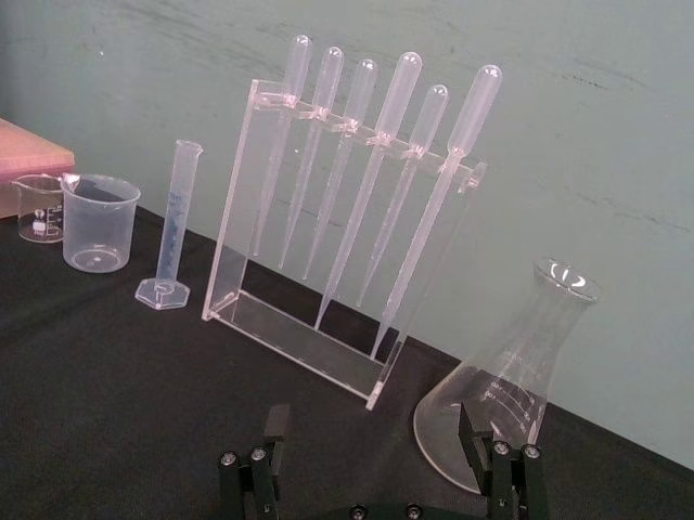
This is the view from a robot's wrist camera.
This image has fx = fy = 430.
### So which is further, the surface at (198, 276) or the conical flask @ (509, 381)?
The surface at (198, 276).

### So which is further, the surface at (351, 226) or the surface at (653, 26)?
The surface at (653, 26).

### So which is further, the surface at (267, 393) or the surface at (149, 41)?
The surface at (149, 41).

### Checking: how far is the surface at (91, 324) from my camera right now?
304 mm.

